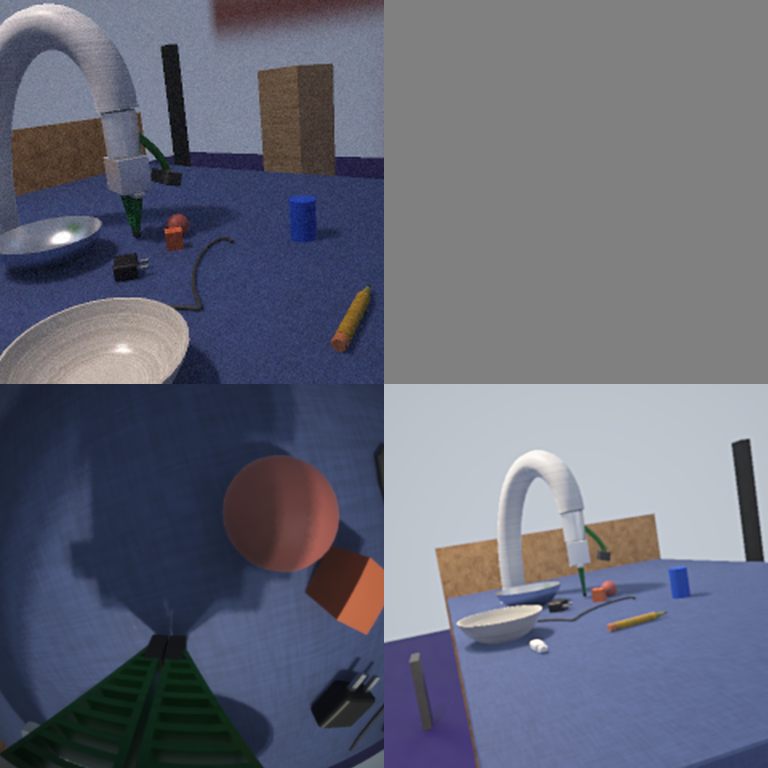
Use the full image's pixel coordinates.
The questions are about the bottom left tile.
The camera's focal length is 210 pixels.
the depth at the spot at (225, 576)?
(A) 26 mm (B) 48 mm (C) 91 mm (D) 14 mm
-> (C) 91 mm
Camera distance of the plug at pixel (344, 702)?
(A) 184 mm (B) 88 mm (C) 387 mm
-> (B) 88 mm
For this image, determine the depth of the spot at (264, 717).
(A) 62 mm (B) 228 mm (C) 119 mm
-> (C) 119 mm
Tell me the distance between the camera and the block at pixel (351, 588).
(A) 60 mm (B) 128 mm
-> (A) 60 mm
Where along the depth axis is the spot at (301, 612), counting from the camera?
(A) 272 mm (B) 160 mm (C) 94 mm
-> (C) 94 mm
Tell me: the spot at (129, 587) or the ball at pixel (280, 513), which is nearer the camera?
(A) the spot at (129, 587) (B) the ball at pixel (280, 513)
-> (B) the ball at pixel (280, 513)
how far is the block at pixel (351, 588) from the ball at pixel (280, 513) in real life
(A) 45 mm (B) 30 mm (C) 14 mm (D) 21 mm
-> (A) 45 mm
